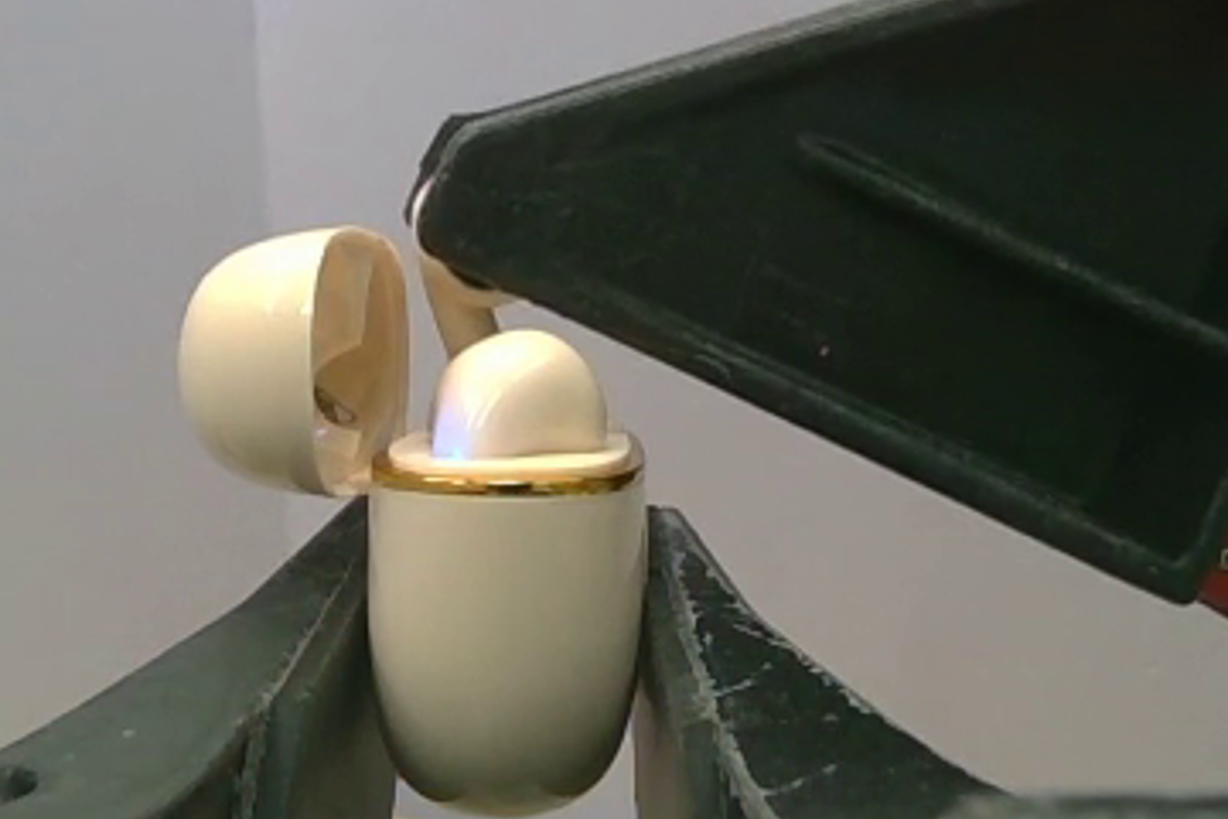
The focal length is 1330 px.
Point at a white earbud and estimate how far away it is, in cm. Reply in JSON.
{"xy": [506, 592], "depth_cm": 10.2}
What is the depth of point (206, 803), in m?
0.07
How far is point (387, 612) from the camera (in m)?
0.11
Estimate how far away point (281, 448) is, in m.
0.11
